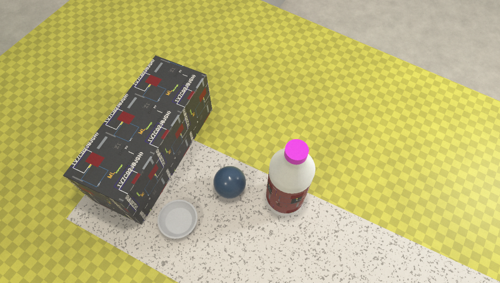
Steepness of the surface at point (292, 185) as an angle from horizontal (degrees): 62
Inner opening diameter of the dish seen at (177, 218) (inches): 2.3
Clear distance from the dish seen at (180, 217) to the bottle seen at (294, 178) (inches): 4.6
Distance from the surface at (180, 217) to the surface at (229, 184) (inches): 4.0
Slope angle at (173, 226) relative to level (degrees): 0
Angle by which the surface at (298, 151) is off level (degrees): 0
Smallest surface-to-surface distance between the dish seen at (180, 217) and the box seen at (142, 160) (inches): 0.8
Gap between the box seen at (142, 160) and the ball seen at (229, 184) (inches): 3.0
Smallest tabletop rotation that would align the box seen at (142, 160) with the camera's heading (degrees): 25
